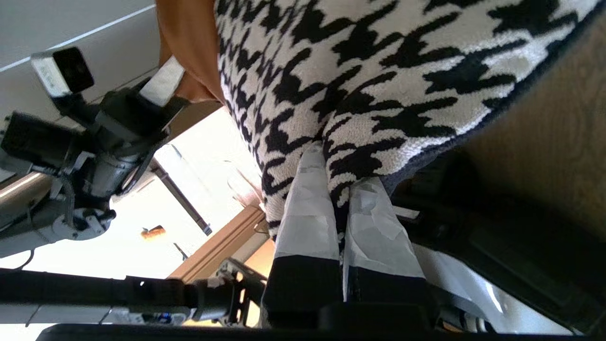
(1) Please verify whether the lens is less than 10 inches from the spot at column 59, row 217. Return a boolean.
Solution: false
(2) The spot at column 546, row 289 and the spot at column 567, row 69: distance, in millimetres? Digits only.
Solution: 285
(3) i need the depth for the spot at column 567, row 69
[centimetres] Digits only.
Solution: 39.9
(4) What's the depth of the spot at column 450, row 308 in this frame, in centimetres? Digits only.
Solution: 46.3
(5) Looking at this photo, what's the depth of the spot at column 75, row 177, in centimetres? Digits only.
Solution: 35.6
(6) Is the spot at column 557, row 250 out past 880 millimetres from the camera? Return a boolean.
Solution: false
